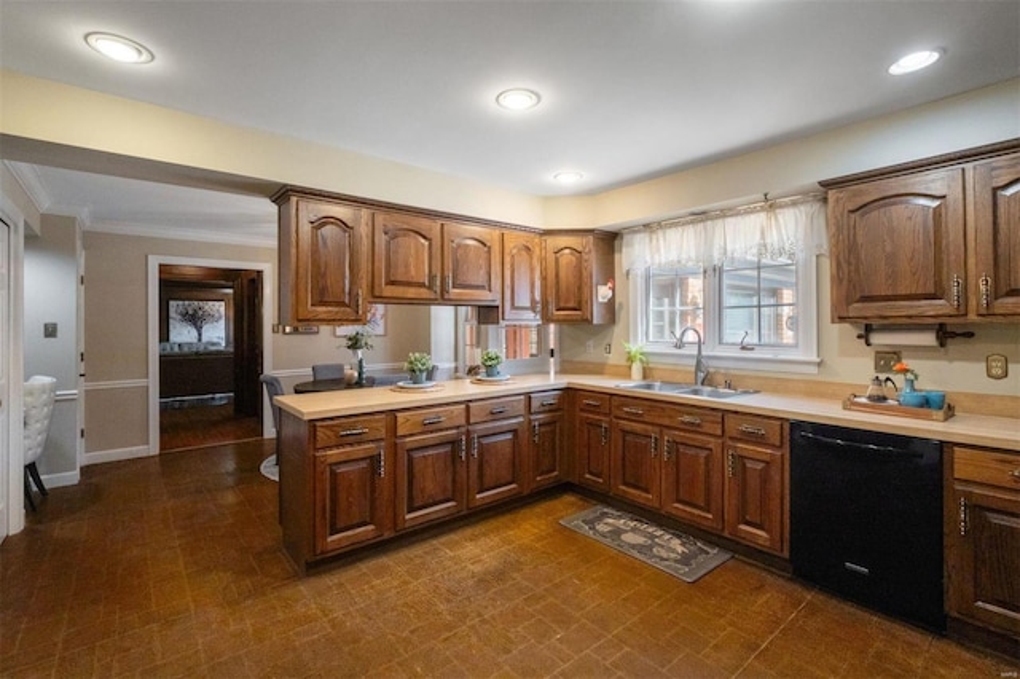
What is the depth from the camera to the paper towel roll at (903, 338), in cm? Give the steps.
Edges: (868, 337), (937, 338)
Real size parallel to the image plane ≈ 37.4 cm
Apparent size = √((937 - 868)² + (338 - 337)²) = 69 px
Focal length ≈ 470 px
Depth = focal length · real size / apparent size = 470 · 37.4 / 69 = 254.8 cm
